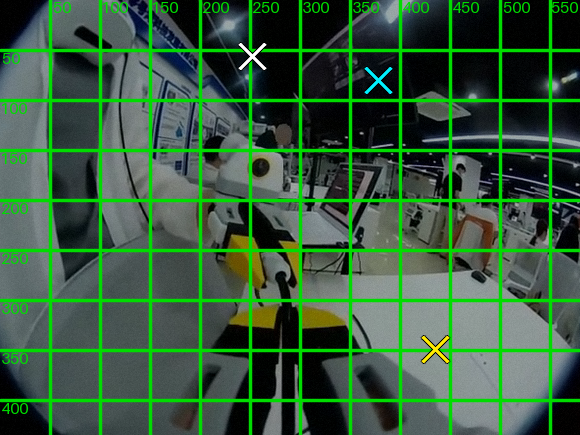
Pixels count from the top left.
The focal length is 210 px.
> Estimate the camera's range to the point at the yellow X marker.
31.4cm
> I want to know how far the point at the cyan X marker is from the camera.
41.9cm
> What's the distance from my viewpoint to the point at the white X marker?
235.1cm
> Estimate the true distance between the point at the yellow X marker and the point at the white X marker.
355.8cm
